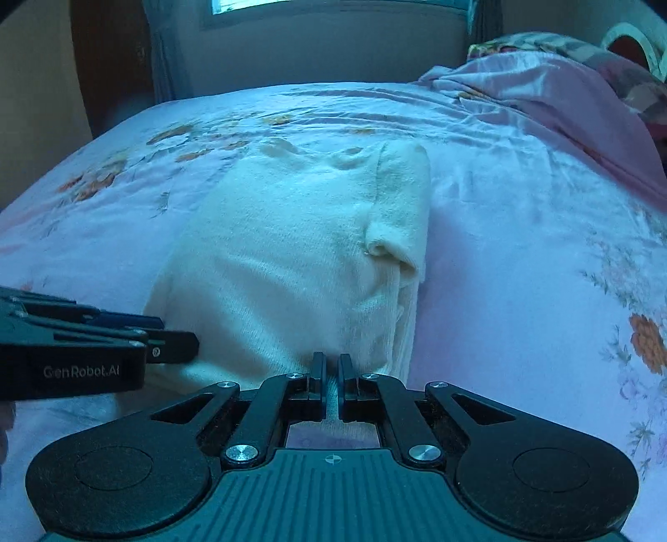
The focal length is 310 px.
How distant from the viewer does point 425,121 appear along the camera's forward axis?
1.590 feet

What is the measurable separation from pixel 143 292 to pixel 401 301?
189mm

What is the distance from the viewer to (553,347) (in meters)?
0.161

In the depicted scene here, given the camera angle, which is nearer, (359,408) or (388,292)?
(359,408)

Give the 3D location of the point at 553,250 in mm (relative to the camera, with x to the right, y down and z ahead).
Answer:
(202, -35, 231)

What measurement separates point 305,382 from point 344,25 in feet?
6.319

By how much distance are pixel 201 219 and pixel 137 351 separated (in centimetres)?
12.5

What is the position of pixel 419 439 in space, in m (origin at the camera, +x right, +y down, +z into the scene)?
(0.019, 0.033, 0.061)

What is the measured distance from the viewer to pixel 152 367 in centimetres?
14.6

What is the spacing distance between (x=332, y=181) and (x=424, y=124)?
35.1 cm

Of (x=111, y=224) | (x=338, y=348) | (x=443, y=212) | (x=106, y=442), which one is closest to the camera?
(x=106, y=442)

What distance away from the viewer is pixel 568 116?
1.388ft

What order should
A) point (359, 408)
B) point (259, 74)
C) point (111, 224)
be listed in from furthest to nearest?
point (259, 74) > point (111, 224) > point (359, 408)

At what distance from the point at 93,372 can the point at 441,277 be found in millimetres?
208

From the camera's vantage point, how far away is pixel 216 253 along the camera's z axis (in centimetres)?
18.0

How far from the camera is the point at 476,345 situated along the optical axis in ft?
0.551

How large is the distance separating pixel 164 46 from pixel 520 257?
217.0 cm

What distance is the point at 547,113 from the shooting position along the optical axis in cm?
46.0

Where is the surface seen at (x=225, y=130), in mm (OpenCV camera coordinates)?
(-207, -305, 523)

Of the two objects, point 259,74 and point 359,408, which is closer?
point 359,408

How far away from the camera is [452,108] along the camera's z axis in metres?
0.613

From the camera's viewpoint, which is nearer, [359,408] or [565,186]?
[359,408]

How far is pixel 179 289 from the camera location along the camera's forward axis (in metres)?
0.171
